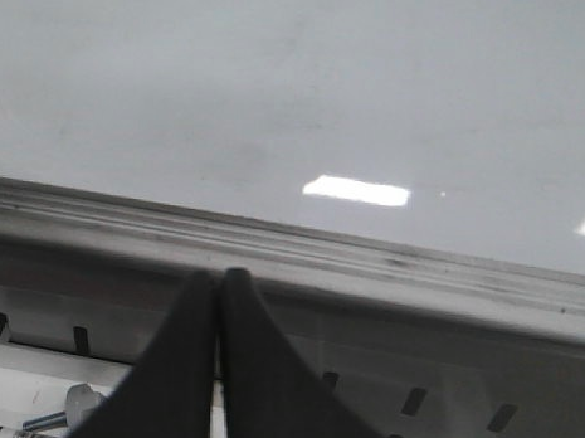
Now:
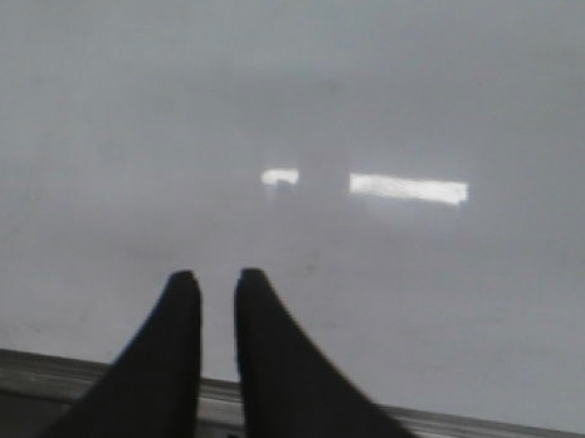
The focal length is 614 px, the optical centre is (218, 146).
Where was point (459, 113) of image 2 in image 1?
out of view
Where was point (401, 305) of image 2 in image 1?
[401, 96]
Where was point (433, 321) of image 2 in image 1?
[443, 119]
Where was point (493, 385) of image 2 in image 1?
[519, 212]
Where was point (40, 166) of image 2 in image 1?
out of view
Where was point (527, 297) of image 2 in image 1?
[577, 88]
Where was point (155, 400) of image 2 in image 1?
on the gripper
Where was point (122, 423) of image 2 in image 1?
on the gripper
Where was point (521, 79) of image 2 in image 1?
out of view
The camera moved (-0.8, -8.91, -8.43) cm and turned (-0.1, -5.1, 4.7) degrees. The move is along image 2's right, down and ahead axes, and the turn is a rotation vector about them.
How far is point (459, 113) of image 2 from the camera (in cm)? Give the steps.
Same point in image 1: out of view, so can't triangulate
Depth ≈ 26.0 cm
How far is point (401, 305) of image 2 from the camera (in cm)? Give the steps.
Same point in image 1: (401, 96)
Lens distortion: small
Corrected for the turn = (401, 96) rotated by (0.1, 5.1, -4.7) degrees = (457, 76)
Parallax in y = 76 − 305 = -229 px
Pixels from centre = 76 − 146 = -70 px
Depth = (focal length × move down − pixels from centre × move ahead) / parallax = (614 × (-8.91) − (-70) × (-8.43)) / (-229) = (-5470.74 − 590.1) / (-229) = -6060.84 / (-229) = 26.5 cm
